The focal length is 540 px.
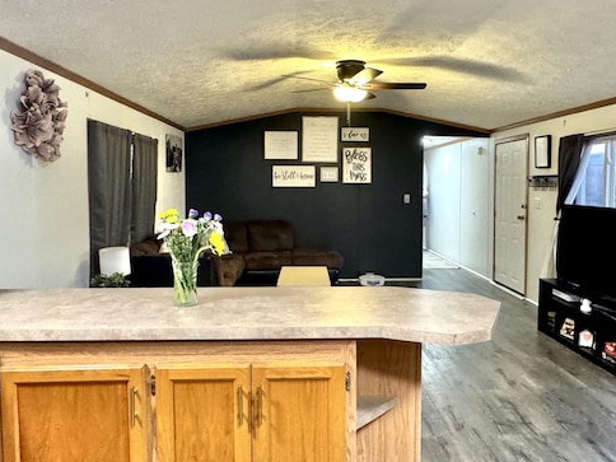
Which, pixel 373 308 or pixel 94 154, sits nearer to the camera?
pixel 373 308

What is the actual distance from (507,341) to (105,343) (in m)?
3.91

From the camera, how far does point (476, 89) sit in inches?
204

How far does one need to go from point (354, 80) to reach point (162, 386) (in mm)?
3059

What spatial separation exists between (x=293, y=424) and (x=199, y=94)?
4.09 meters

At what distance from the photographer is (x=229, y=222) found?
7583 millimetres

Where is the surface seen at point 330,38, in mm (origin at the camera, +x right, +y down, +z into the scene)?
(152, -1306, 3630)

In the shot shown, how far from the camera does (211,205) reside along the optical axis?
7.77m

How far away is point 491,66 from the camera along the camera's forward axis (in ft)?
13.8

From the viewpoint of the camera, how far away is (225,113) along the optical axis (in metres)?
6.94

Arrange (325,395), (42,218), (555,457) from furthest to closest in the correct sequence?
1. (42,218)
2. (555,457)
3. (325,395)

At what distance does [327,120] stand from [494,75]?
3.43 m

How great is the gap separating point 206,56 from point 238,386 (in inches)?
107

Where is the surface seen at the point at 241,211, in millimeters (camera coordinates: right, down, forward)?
(-948, -277, 7749)

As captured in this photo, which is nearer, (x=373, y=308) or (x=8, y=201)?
(x=373, y=308)

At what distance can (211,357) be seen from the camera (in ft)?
6.04

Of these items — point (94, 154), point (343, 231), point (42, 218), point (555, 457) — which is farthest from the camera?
point (343, 231)

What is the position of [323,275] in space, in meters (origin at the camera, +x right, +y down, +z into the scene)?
(0.16, 0.44, 5.37)

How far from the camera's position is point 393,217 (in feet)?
25.8

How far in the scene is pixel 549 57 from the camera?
374 cm

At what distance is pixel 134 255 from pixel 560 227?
3.85 m

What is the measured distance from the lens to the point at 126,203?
15.5ft
